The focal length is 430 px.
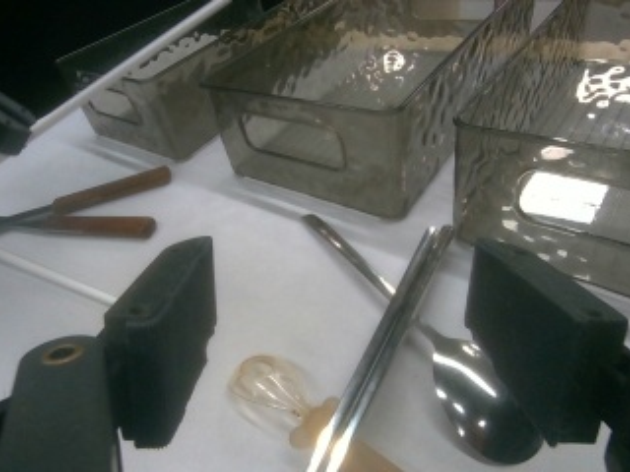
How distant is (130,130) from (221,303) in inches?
8.96

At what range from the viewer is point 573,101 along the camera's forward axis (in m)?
0.338

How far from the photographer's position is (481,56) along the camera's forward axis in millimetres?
295

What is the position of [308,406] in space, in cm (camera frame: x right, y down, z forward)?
(-0.3, 7.6, 19.2)

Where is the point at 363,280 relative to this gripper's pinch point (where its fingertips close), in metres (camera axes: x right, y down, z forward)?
(0.021, 0.018, 0.129)

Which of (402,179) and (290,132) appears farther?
(290,132)

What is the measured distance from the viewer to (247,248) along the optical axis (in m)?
0.276

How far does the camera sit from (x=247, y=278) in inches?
10.13

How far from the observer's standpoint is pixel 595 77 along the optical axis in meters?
0.356

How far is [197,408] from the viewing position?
0.655 feet

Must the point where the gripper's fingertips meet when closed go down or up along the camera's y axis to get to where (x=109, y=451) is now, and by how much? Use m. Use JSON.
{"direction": "down", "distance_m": 0.017}

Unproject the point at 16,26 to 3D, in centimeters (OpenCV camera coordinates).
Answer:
(-36.3, -25.6, 50.7)

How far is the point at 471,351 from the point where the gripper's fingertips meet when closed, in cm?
11.1

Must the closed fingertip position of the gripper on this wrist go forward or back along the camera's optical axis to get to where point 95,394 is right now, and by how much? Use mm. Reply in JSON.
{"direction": "back", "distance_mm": 60}

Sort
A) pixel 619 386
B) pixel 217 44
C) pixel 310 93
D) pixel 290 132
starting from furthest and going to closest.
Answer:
pixel 310 93
pixel 217 44
pixel 290 132
pixel 619 386

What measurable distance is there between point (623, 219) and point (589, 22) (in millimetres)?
224

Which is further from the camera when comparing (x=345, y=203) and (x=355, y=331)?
(x=345, y=203)

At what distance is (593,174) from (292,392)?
0.521 feet

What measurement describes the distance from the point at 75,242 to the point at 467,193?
272 millimetres

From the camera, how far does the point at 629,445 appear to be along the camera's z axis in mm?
64

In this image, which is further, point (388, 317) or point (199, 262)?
point (388, 317)

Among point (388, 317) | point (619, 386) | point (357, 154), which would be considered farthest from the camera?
point (357, 154)

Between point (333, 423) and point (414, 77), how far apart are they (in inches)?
13.48

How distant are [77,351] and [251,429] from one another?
0.144 m

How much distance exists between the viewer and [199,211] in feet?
1.032

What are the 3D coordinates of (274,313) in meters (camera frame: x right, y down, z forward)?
(-0.022, 0.043, 0.234)

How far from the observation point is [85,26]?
0.555 metres
